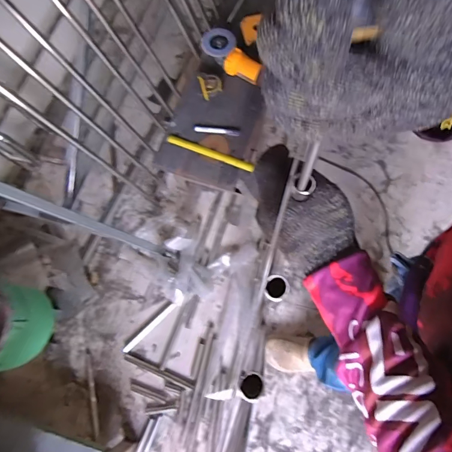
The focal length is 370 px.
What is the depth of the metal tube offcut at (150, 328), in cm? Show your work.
Opposite edges: (122, 352), (174, 303)
True size ≈ 23.9 cm
Size in pixels = sqrt((174 - 122)^2 + (352 - 303)^2) = 71 px
Distance = focal length * true size / size in pixels = 370 * 23.9 / 71 = 124.5 cm
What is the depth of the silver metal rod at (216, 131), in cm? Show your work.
Opposite edges: (193, 128), (240, 132)
True size ≈ 13.6 cm
Size in pixels = sqrt((240 - 193)^2 + (132 - 128)^2) = 47 px
Distance = focal length * true size / size in pixels = 370 * 13.6 / 47 = 107.1 cm
